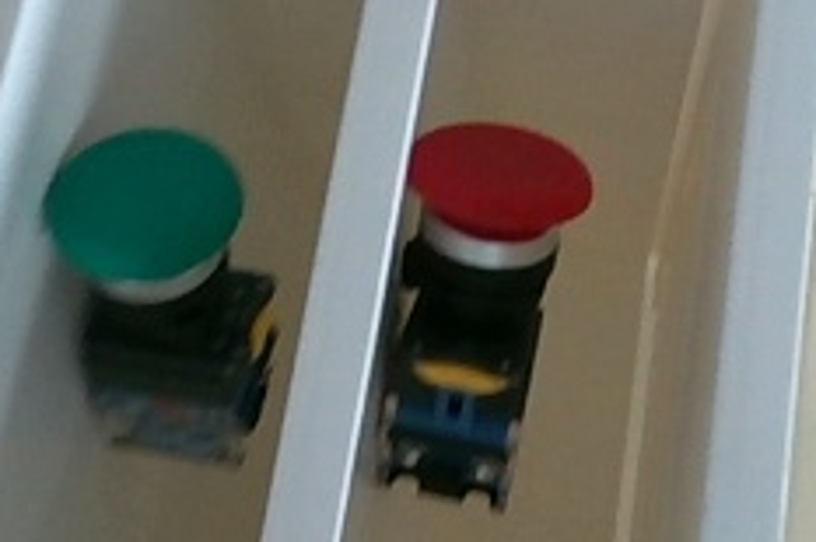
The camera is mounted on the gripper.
Input: What would you say the width of the green-capped button at pixel (145, 211) is (meters)?
Output: 0.037
Input: Find the depth of the green-capped button at pixel (145, 211). (Unit: meters)
Output: 0.264
Input: Not the pixel distance, the real one: how far is the red button at pixel (502, 183) from the green-capped button at pixel (145, 211) (meters)?
Output: 0.070
